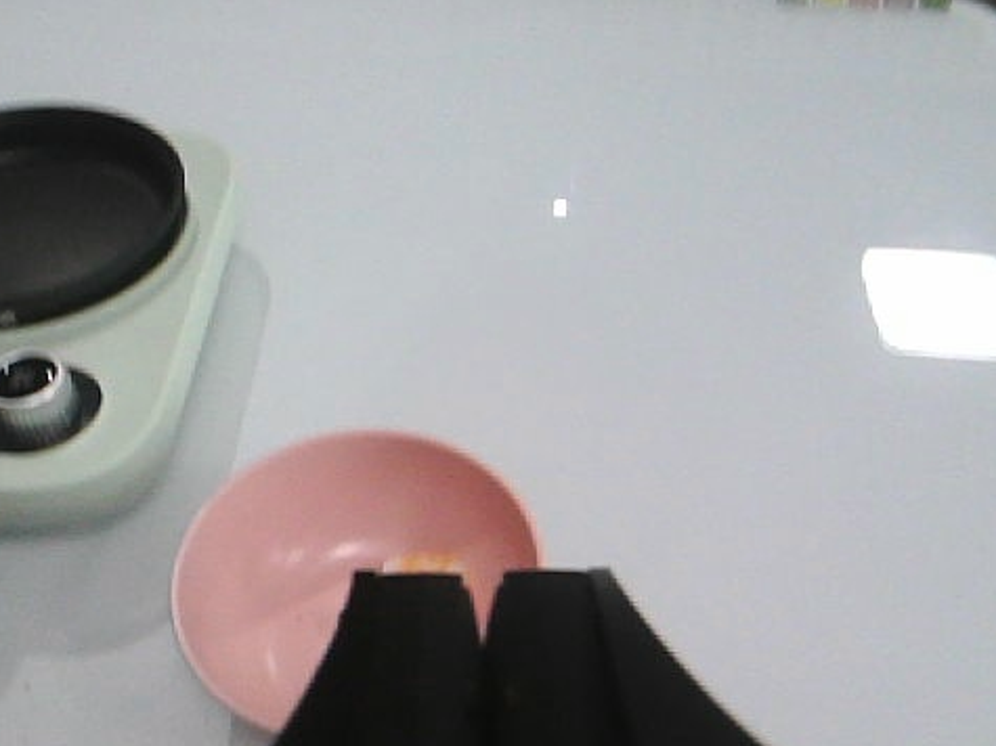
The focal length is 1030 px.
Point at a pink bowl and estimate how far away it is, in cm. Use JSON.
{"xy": [340, 503], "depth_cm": 43.2}
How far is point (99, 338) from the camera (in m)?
0.458
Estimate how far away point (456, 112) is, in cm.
70.7
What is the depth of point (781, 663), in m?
0.419
